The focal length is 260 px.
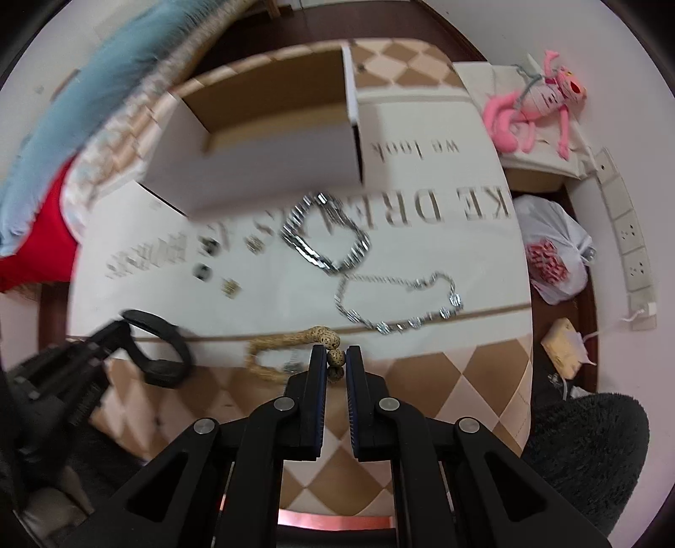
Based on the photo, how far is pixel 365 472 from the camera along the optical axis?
15.4 cm

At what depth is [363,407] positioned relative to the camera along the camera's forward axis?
76 millimetres

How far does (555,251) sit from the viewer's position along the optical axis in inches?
15.89

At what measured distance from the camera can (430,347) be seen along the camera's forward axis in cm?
16.7

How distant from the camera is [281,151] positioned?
6.02 inches

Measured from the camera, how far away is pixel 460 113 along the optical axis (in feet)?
0.67

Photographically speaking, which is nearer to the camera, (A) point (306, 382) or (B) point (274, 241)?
(A) point (306, 382)

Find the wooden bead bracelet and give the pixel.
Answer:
[287, 344]

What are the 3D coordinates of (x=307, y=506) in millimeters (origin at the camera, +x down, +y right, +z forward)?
(176, -22, 153)

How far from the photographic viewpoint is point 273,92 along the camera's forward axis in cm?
20.3

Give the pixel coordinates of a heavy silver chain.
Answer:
[325, 235]

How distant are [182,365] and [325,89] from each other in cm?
28.1

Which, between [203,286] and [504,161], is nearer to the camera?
[203,286]

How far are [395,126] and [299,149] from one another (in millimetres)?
116

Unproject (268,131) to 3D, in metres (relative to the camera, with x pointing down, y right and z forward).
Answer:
(-0.160, -0.069, 0.226)

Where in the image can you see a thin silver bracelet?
[401,304]

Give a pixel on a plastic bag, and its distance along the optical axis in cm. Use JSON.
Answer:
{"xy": [553, 257], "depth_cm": 39.9}

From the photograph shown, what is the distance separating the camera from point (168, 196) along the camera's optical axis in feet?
0.61

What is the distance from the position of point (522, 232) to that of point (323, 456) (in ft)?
1.98

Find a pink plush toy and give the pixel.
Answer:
(536, 110)

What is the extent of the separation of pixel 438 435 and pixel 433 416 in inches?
4.40

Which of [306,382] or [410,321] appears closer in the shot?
[306,382]
